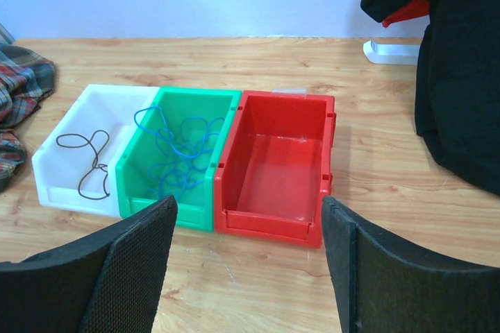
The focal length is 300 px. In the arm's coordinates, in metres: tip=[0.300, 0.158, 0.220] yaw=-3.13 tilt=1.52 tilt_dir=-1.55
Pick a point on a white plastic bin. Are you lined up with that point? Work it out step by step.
White plastic bin: pixel (107, 104)
Spot straight below the gripper: (279, 303)
Error right in the picture ~ -0.254 m
Error up in the picture ~ 0.279 m
Picture right, in the arm's axes = (cos(yaw), sin(yaw)) = (cos(-3.13), sin(-3.13)) = (-1.000, -0.012)
Picture up, in the arm's axes = (-sin(yaw), cos(yaw)) = (0.012, -1.000)
Move = error right * picture right + error up * picture up = -0.254 * (-1.000, -0.012) + 0.279 * (0.012, -1.000) = (0.257, -0.276) m
Target = tip + move = (0.300, 0.158) + (0.257, -0.276) = (0.557, -0.118) m
Distance to move = sqrt(0.257**2 + (-0.276)**2) = 0.377 m
Lined up (within 0.02 m)? 0.377 >= 0.02, so no
